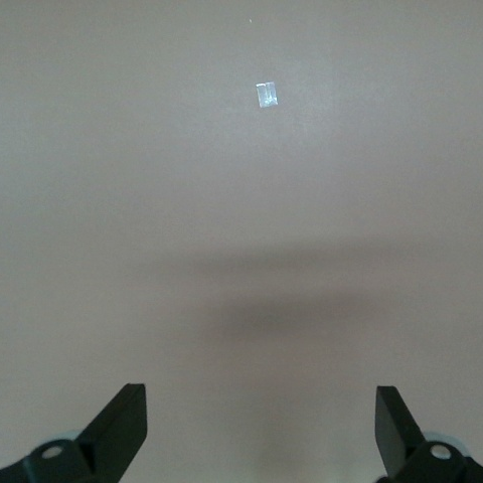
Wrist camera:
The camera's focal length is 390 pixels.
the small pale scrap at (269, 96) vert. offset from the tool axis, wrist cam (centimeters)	22.7 up
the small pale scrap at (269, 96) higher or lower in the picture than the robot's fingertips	higher
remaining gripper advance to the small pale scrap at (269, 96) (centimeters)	36.6
